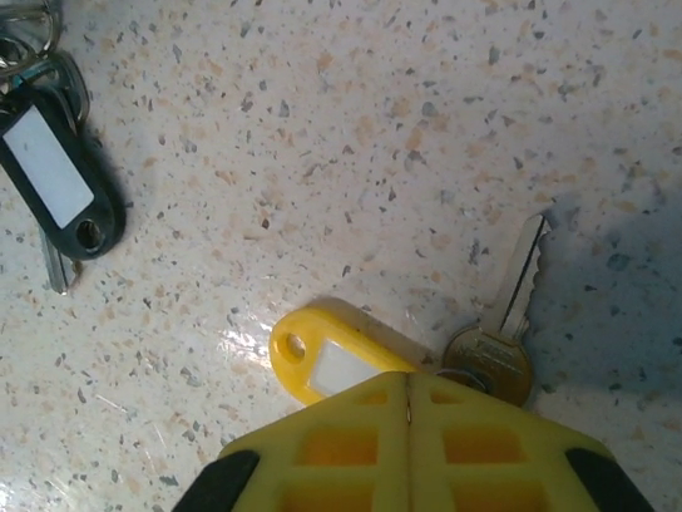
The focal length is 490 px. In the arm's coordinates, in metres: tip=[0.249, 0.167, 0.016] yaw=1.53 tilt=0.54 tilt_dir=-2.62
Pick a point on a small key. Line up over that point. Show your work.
Small key: pixel (485, 355)
Spot straight below the gripper: (421, 385)
Error right in the image ≈ 0.014 m
Error up in the image ≈ 0.008 m
Image right, in the arm's axes = (cos(yaw), sin(yaw)) = (cos(1.53), sin(1.53)) = (0.041, 0.999)
Image up, in the arm's axes = (-sin(yaw), cos(yaw)) = (-0.999, 0.041)
Move = error right × image right + error up × image up = 0.014 × (0.041, 0.999) + 0.008 × (-0.999, 0.041) = (-0.007, 0.014) m
Goal = tip + move = (0.249, 0.167) + (-0.007, 0.014) = (0.242, 0.181) m
Length of the move = √((-0.007)² + 0.014²) = 0.016 m
Lined up to begin with (within 0.02 m)? 0.016 < 0.02, so yes
